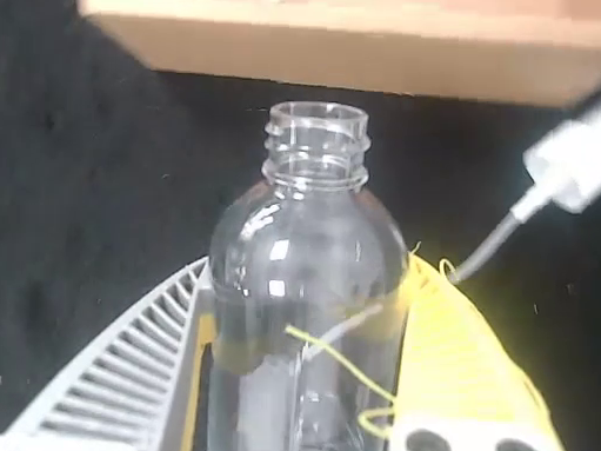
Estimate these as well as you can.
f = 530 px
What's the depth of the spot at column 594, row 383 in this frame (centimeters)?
18.8
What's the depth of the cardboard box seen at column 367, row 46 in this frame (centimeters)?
16.9
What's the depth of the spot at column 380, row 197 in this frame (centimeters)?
20.1
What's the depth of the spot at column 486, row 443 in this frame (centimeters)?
7.8
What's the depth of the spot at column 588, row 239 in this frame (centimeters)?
19.1
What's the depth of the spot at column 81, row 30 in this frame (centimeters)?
22.1
